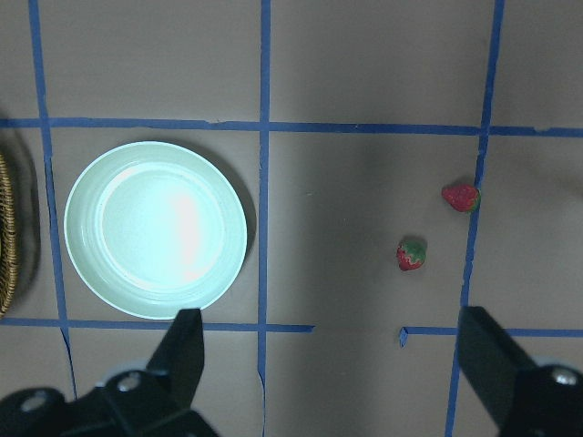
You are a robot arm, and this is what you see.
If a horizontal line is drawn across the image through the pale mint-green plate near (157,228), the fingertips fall below it.
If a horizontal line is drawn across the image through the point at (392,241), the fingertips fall below it.
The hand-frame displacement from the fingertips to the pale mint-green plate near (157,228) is 17.9 centimeters left, 4.1 centimeters down and 31.7 centimeters forward.
